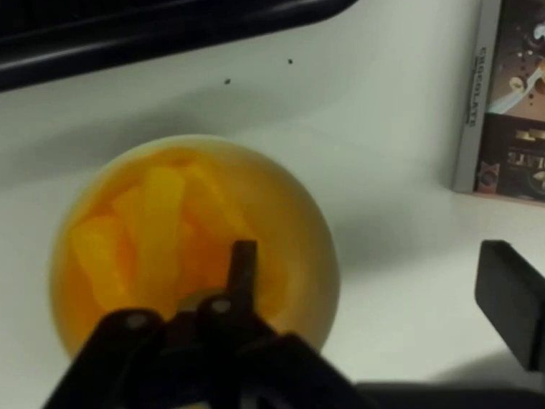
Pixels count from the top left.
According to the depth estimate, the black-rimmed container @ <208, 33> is 156 mm from the camera.
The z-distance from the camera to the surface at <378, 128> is 197 mm.
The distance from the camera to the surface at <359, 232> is 198 mm.
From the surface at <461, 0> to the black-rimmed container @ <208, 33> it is 103 mm.
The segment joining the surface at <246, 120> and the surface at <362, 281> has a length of 74 mm.
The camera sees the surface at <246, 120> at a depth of 190 mm.
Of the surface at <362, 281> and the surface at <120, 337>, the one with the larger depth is the surface at <362, 281>.
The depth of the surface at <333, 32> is 192 mm.
